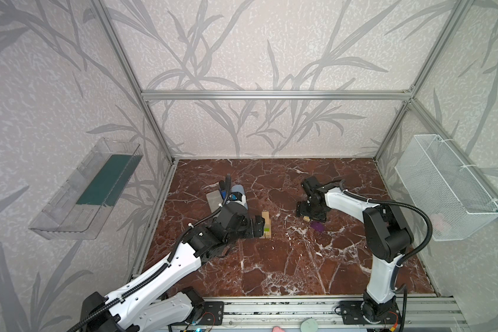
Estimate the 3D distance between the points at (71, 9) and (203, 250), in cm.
80.9
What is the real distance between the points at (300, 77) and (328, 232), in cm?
68.4
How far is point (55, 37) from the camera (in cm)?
59.7
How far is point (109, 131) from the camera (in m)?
0.805
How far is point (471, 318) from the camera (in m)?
0.721
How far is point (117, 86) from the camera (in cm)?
84.5
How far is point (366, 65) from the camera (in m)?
0.895
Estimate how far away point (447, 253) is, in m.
0.808
